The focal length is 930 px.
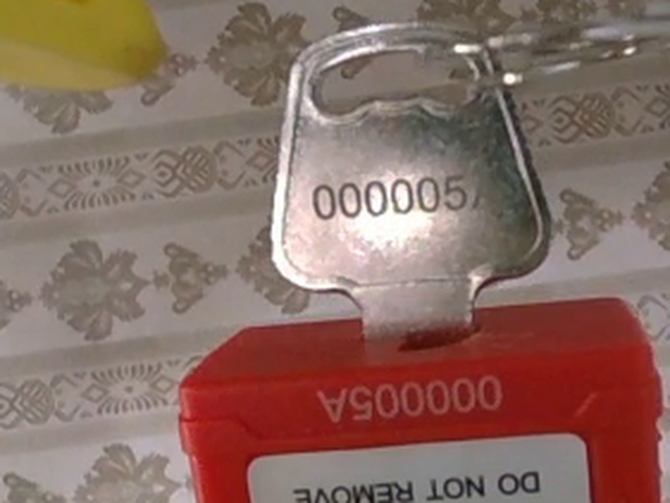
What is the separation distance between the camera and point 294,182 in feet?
0.288

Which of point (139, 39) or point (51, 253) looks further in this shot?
point (51, 253)

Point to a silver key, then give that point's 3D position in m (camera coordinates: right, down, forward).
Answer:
(394, 206), at (0.006, -0.004, 0.086)

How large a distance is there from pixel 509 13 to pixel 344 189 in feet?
1.862

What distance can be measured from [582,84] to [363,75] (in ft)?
1.852

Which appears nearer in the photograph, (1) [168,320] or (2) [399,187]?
(2) [399,187]

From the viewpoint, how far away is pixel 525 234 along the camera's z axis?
0.084 m

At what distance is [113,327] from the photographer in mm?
652

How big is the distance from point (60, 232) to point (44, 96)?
0.092 meters

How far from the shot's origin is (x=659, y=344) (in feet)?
2.022

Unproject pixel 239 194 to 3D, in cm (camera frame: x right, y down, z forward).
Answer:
(-6.3, -3.8, 64.1)

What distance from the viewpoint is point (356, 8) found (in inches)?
24.81

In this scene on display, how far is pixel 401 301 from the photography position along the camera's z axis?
3.32 inches

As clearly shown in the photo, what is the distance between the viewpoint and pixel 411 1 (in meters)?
0.627

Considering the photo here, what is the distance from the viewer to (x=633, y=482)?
69mm

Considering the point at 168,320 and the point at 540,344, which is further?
the point at 168,320

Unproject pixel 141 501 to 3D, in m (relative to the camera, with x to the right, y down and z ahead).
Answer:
(-0.133, 0.174, 0.654)
